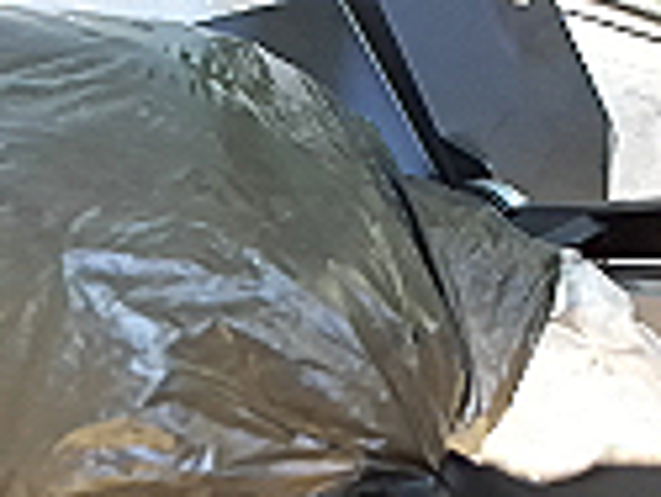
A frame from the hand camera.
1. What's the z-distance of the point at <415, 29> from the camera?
514 millimeters
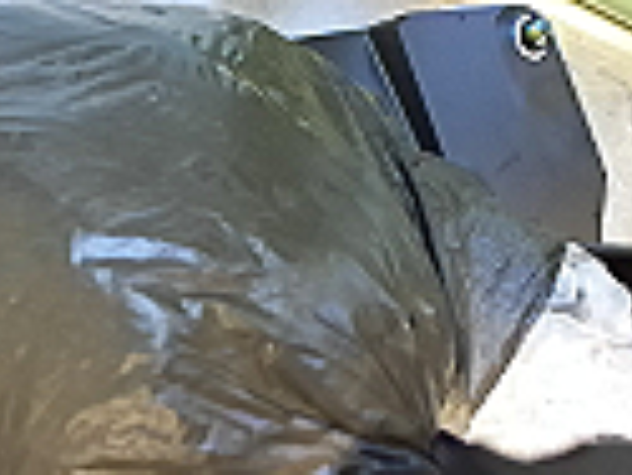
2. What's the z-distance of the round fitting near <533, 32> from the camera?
577 millimeters
